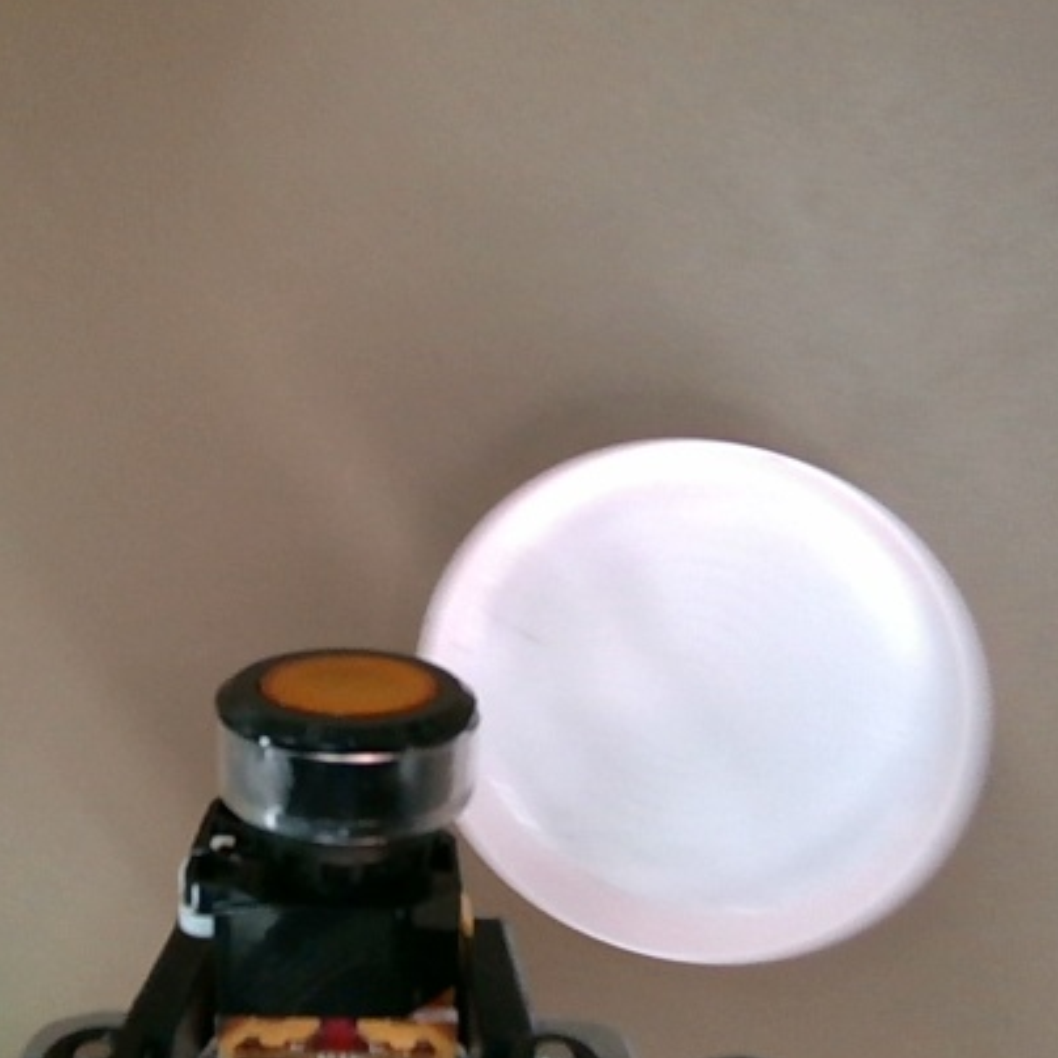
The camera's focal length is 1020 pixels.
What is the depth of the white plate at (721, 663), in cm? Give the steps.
Actual size ≈ 18.1 cm
Opposite edges: (653, 441), (772, 956)
Size in the image = √((772 − 653)² + (956 − 441)²) = 529 px
Depth = focal length × actual size / size in the image = 1020 × 18.1 / 529 = 34.9 cm
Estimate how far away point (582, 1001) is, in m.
0.390
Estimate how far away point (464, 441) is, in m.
0.364
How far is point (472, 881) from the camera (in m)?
0.396
